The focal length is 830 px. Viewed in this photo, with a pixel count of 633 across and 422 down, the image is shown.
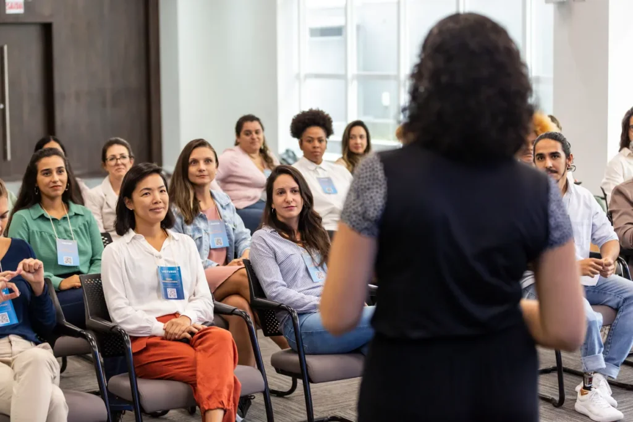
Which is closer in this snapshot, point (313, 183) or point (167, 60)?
point (313, 183)

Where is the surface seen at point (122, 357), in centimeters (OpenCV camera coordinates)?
(-80, 60, 338)

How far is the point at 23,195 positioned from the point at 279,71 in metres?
6.19

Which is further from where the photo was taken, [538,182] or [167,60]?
[167,60]

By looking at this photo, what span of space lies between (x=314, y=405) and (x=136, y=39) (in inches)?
268

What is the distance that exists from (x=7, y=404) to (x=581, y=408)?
2.48 meters

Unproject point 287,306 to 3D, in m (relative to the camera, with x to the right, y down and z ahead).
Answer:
(-0.12, 0.39, 3.38)

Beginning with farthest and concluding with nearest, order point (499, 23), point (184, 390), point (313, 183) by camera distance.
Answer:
point (313, 183), point (184, 390), point (499, 23)

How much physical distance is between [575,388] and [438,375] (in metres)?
3.09

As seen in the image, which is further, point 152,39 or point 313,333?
point 152,39

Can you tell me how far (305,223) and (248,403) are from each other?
85 centimetres

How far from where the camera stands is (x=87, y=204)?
518 centimetres

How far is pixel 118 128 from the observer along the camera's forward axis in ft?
31.9

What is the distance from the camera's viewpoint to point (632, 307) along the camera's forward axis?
12.9ft

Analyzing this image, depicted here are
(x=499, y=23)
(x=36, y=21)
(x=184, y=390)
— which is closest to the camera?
(x=499, y=23)

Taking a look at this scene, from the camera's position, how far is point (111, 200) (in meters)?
5.16

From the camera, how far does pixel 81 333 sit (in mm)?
3061

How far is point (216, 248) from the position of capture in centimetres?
449

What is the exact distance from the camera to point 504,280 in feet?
4.51

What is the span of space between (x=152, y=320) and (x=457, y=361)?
2.09 metres

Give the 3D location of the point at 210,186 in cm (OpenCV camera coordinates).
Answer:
(-70, -16, 542)

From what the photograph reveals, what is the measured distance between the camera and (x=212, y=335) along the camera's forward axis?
3199 millimetres

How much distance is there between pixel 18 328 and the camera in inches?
121
